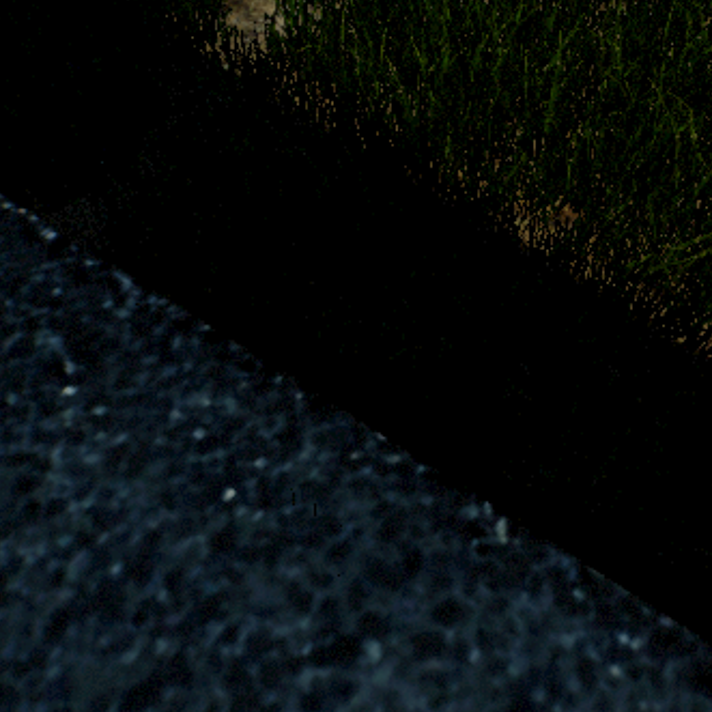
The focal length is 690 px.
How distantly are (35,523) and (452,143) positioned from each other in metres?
2.55

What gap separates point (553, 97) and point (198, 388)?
2.23 metres

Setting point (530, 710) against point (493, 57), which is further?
point (493, 57)

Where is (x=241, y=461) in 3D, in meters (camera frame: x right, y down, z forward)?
(-0.35, 0.33, 2.33)

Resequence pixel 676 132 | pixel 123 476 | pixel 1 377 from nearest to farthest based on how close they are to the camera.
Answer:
pixel 123 476
pixel 1 377
pixel 676 132

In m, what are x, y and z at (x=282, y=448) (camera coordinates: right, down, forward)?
(-0.22, 0.29, 2.33)

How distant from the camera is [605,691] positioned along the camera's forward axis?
6.03ft

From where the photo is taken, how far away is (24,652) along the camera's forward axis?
2.13 meters

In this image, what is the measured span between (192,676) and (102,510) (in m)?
0.59

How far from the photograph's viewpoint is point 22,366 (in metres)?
2.62

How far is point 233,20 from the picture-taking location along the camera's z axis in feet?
15.4

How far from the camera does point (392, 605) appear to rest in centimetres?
204

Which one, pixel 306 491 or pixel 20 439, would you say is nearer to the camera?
pixel 306 491

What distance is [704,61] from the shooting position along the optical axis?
3426 mm

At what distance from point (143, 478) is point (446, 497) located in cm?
97

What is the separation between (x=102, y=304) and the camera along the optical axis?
2725 millimetres

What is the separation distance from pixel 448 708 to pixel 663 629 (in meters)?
0.64

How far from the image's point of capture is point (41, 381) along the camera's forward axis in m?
2.58

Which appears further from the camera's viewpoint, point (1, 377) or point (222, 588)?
point (1, 377)

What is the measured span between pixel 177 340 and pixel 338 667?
1.26m

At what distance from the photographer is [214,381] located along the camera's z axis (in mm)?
2493

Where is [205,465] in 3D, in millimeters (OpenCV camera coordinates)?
(-462, 345, 2339)

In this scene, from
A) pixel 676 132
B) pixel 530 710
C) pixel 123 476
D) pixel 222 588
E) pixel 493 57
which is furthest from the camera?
pixel 493 57
